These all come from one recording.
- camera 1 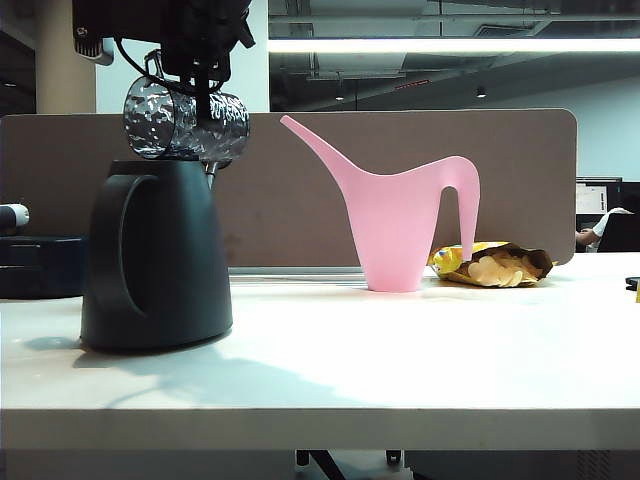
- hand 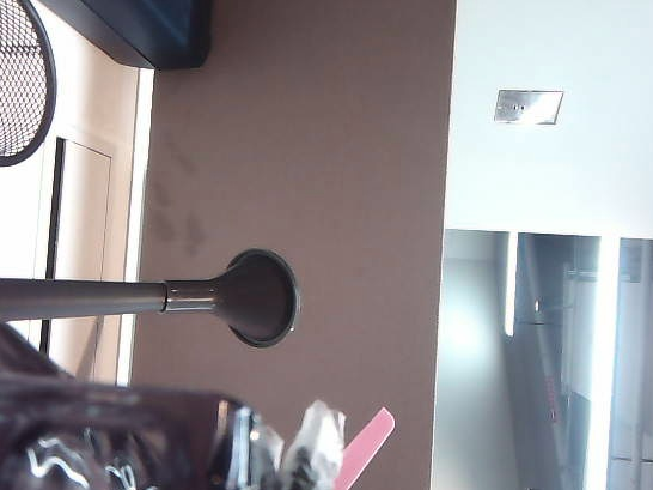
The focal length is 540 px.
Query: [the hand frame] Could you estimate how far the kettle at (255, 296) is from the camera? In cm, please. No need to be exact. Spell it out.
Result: Thirty centimetres
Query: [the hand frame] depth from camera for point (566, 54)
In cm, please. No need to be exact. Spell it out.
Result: Two hundred ninety-seven centimetres
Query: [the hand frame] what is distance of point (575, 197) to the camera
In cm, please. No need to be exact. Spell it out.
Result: Three hundred fifty-seven centimetres
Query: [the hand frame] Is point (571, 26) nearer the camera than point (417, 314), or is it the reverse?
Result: Point (417, 314)
